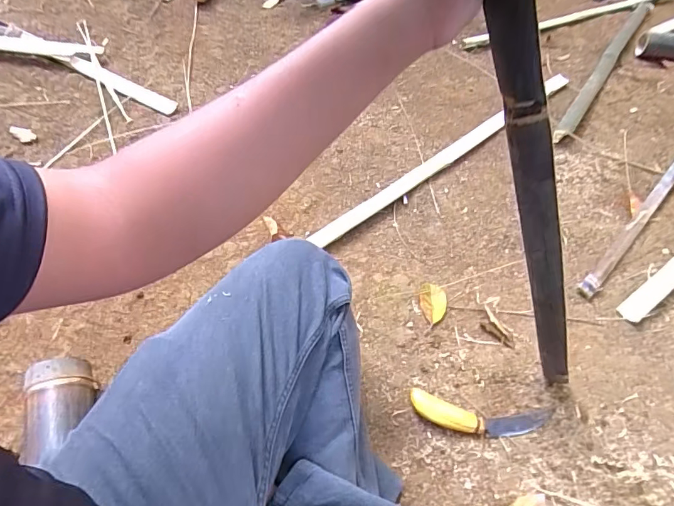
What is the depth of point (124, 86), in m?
1.163
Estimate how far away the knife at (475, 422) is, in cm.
66.5
